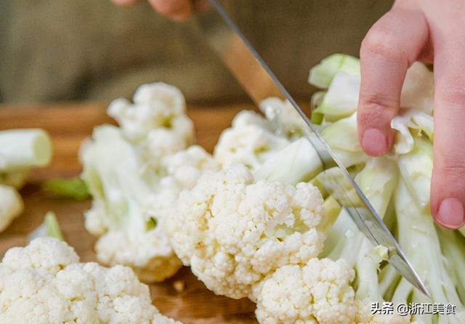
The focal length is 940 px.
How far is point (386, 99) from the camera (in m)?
0.363
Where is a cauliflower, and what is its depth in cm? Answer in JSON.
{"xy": [140, 179], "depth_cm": 46.2}
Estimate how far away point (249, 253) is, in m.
0.367
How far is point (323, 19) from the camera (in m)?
0.480
